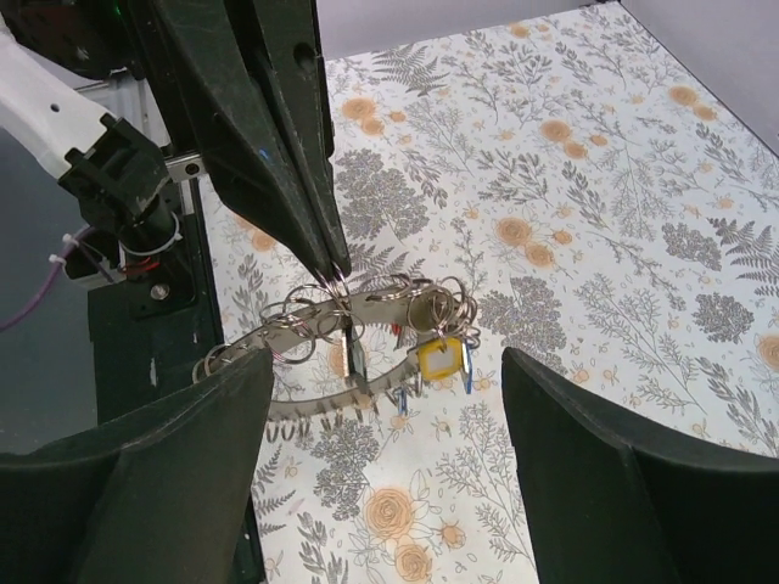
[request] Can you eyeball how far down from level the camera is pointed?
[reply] 60 deg
